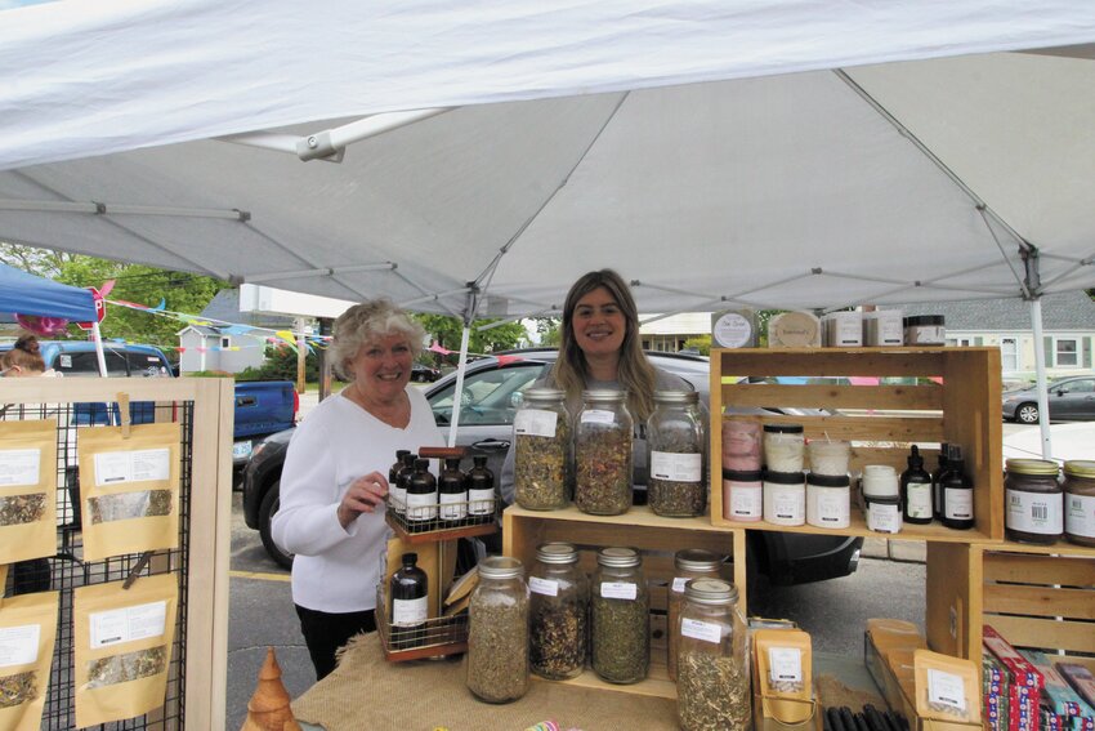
Query: In the real world, how wide is the black bottle near (409, 605) in mm? No need to be exact.
Result: about 63 mm
Query: What is the length of the large glass jar near (499, 632) at its widest or tallest, whichever is longer in mm? No need to be exact.
Result: about 238 mm
Query: Compare the depth of the older woman with blonde hair and the kraft paper pouch near (129, 490); which is closer to the camera?
Result: the kraft paper pouch
Query: 65 mm of clearance, enough for the kraft paper pouch near (129, 490)?
Result: no
Query: Do you know how wide the large glass jar near (499, 632) is in mm? No need to be exact.
Result: about 97 mm
Query: Whats the length of the black bottle near (409, 605)
Report lengths in mm. No need to be exact.
Result: about 166 mm
